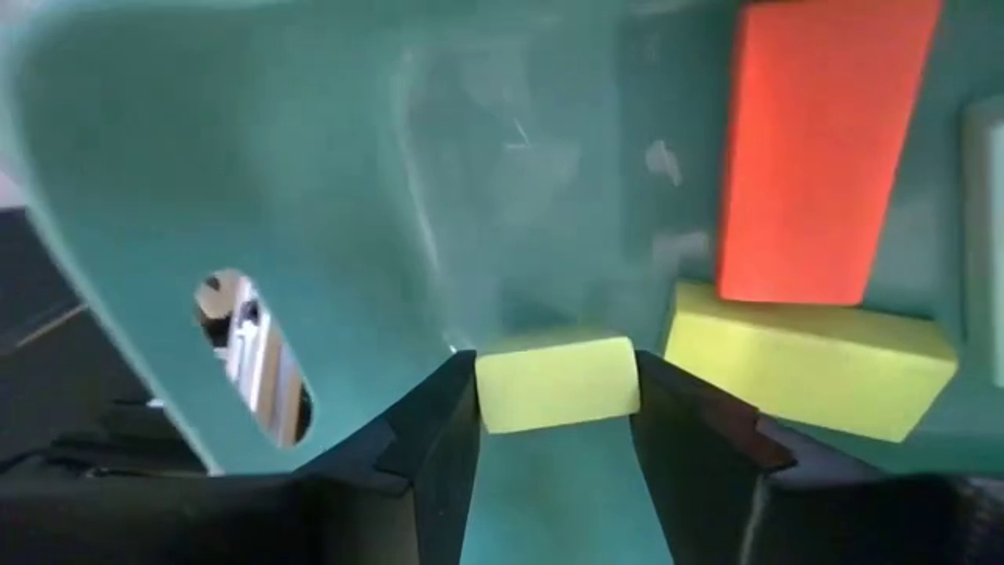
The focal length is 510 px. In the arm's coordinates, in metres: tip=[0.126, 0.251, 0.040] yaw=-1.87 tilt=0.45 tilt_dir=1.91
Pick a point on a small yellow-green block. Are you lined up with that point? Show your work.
Small yellow-green block: at (557, 382)
Spot straight below the gripper: (562, 370)
Error right in the image ≈ 0.001 m
Error up in the image ≈ 0.009 m, after correcting for the viewing angle (in raw pixels, the point is below the landing spot)
Image right, in the arm's axes = (cos(yaw), sin(yaw)) = (cos(-1.87), sin(-1.87)) = (-0.295, -0.956)
Image up, in the arm's axes = (-sin(yaw), cos(yaw)) = (0.956, -0.295)
Move = error right * image right + error up * image up = 0.001 * (-0.295, -0.956) + 0.009 * (0.956, -0.295) = (0.008, -0.004) m
New position = tip + move = (0.126, 0.251) + (0.008, -0.004) = (0.134, 0.247) m
Distance to move = sqrt(0.008^2 + (-0.004)^2) = 0.009 m
Lined up (within 0.02 m)? 0.009 < 0.02, so yes
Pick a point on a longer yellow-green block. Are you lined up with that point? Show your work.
Longer yellow-green block: at (808, 369)
Spot straight below the gripper: (562, 370)
Error right in the image ≈ 0.054 m
Error up in the image ≈ -0.011 m
Image right, in the arm's axes = (cos(yaw), sin(yaw)) = (cos(-1.87), sin(-1.87)) = (-0.295, -0.956)
Image up, in the arm's axes = (-sin(yaw), cos(yaw)) = (0.956, -0.295)
Move = error right * image right + error up * image up = 0.054 * (-0.295, -0.956) + (-0.011) * (0.956, -0.295) = (-0.026, -0.048) m
New position = tip + move = (0.126, 0.251) + (-0.026, -0.048) = (0.100, 0.203) m
Distance to move = sqrt((-0.026)^2 + (-0.048)^2) = 0.055 m
Lined up (within 0.02 m)? 0.055 >= 0.02, so no
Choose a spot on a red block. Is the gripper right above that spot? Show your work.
Red block: at (816, 149)
Spot straight below the gripper: (562, 370)
Error right in the image ≈ 0.038 m
Error up in the image ≈ 0.043 m
Image right, in the arm's axes = (cos(yaw), sin(yaw)) = (cos(-1.87), sin(-1.87)) = (-0.295, -0.956)
Image up, in the arm's axes = (-sin(yaw), cos(yaw)) = (0.956, -0.295)
Move = error right * image right + error up * image up = 0.038 * (-0.295, -0.956) + 0.043 * (0.956, -0.295) = (0.030, -0.049) m
New position = tip + move = (0.126, 0.251) + (0.030, -0.049) = (0.156, 0.202) m
Distance to move = sqrt(0.030^2 + (-0.049)^2) = 0.057 m
Lined up (within 0.02 m)? 0.057 >= 0.02, so no
